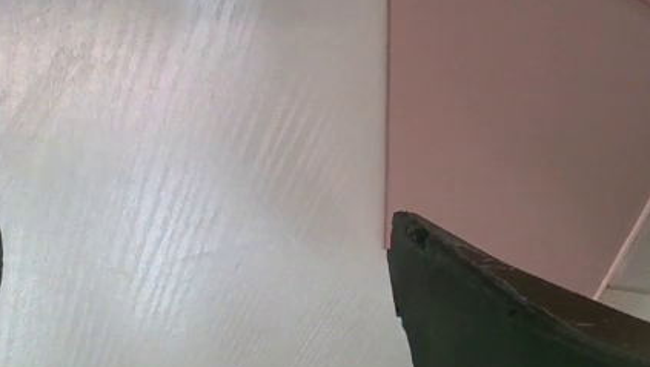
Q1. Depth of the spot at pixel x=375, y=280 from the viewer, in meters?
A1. 0.30 meters

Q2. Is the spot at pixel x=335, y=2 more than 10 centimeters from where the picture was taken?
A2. Yes

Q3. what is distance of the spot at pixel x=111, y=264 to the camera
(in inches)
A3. 7 inches

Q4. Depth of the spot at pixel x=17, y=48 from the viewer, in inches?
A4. 5 inches

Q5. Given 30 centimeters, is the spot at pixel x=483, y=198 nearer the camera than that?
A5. Yes

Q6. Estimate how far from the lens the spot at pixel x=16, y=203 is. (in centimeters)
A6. 14 centimeters

